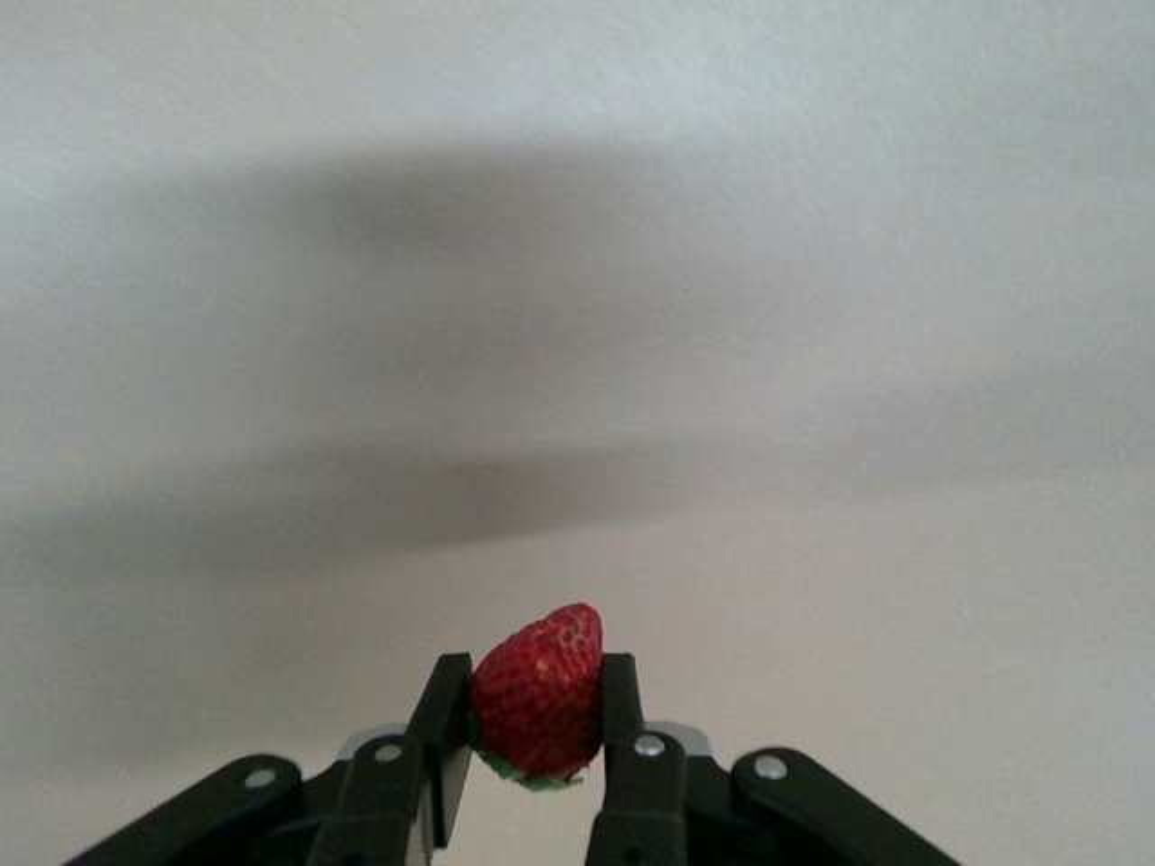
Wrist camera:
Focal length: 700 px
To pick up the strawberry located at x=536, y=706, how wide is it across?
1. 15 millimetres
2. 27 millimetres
2
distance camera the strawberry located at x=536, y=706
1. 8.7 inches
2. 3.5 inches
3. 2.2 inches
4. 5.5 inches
4
